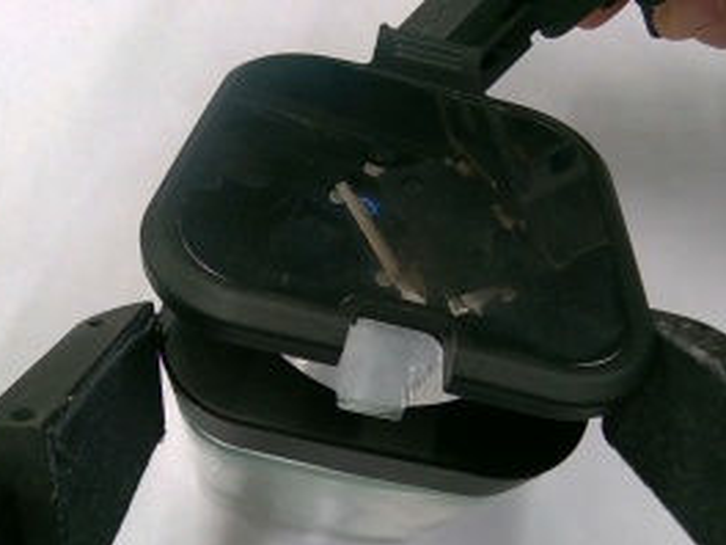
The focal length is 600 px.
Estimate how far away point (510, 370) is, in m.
0.075
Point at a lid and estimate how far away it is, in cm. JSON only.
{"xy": [386, 199], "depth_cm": 8.7}
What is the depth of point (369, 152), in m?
0.092
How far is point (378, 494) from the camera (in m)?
0.098
